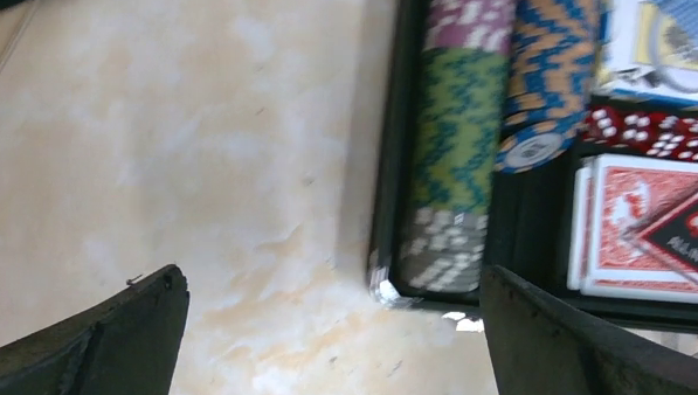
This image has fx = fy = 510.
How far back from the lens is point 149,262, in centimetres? The depth is 25.4 cm.
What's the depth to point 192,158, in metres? Roughly 0.256 m from the viewpoint.
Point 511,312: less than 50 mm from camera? no
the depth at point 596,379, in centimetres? It's 8.4 cm away.
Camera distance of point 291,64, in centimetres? The camera is 26.3 cm from point 291,64.
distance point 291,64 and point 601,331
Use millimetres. That's roughly 207 mm.
